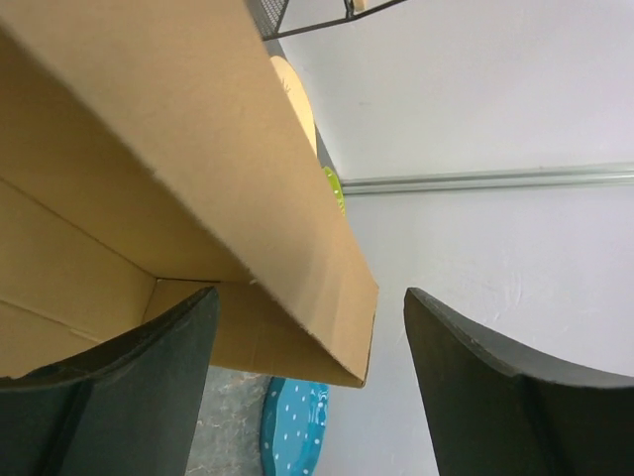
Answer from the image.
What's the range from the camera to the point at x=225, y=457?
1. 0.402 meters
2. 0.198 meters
1. 0.402 meters
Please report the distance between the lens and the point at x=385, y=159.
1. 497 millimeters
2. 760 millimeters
2. 760 millimeters
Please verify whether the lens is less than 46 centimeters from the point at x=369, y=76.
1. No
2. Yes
1. No
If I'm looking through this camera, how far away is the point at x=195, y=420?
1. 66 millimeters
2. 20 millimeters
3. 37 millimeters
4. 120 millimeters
4. 120 millimeters
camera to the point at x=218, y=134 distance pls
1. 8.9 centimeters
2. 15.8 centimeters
1. 8.9 centimeters
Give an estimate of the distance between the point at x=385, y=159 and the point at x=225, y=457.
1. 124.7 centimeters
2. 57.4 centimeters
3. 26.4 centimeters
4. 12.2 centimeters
2. 57.4 centimeters
